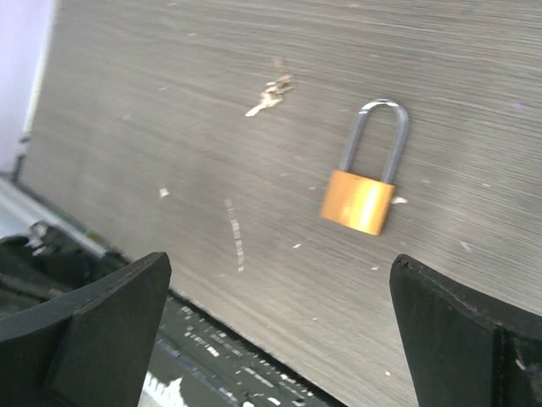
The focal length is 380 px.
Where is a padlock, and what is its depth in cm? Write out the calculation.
Position in the image: (357, 194)
Opposite edges: (349, 226), (389, 100)
Size in pixels = √((389 − 349)² + (226 − 100)²) = 132 px
Real size ≈ 11.6 cm
Distance = focal length × real size ÷ size in pixels = 380 × 11.6 ÷ 132 = 33.4 cm
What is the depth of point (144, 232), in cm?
48.0
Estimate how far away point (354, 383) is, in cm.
34.6
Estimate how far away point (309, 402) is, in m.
0.368
